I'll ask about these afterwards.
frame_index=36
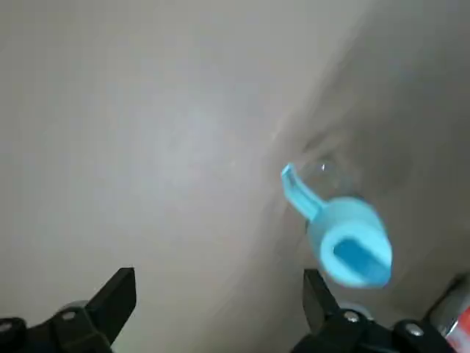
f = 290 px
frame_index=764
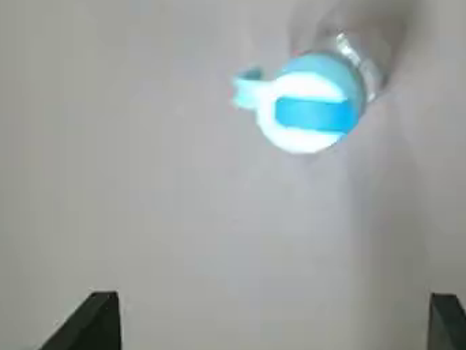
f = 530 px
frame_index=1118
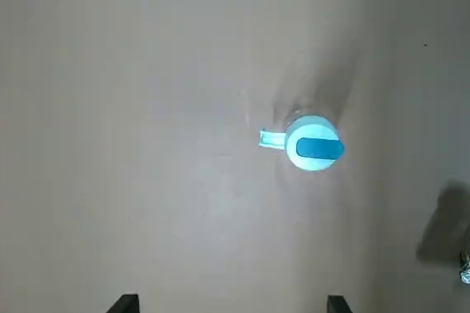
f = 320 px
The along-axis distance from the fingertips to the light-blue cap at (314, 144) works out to 214 mm.
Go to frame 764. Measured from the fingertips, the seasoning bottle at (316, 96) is 198 mm away.
